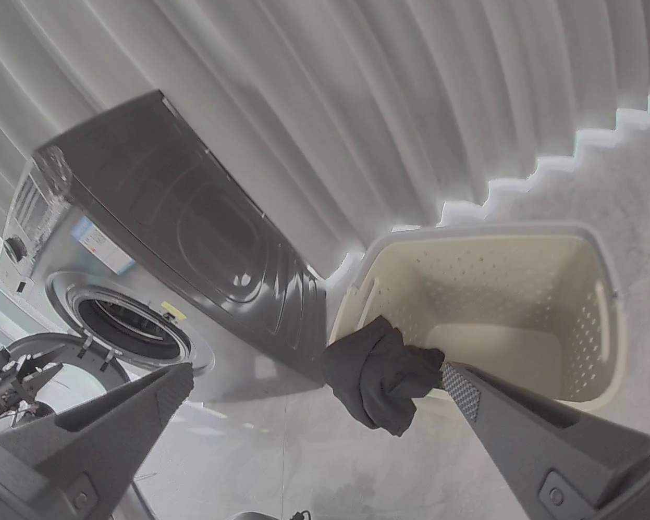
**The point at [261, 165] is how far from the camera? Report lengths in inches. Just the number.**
28.8

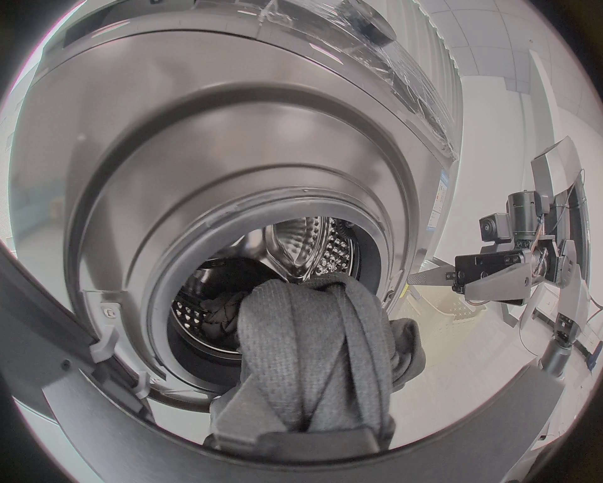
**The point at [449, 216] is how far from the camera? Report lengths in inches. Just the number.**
67.5

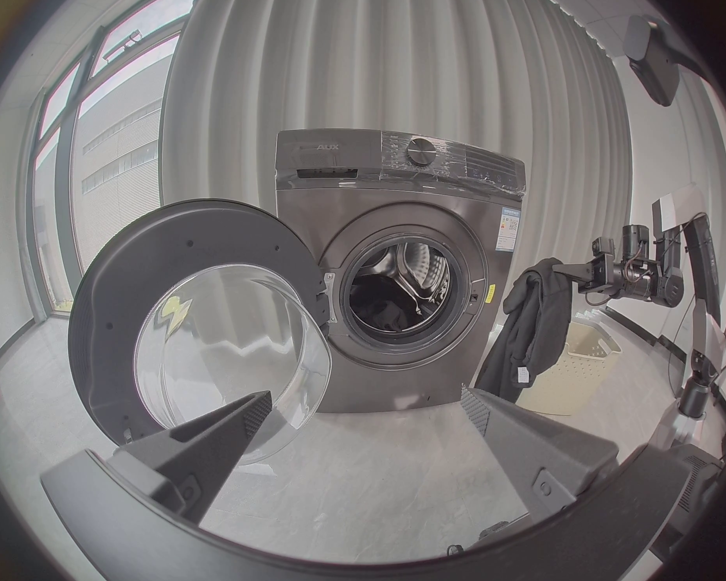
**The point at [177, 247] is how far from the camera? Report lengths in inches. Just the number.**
6.7

